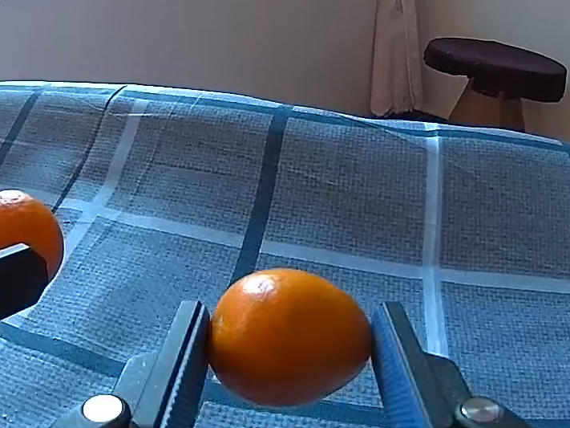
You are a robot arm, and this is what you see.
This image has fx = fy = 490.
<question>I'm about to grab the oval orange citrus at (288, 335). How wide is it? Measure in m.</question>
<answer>0.038 m.</answer>
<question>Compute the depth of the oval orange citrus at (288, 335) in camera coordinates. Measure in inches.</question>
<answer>4.2 in.</answer>
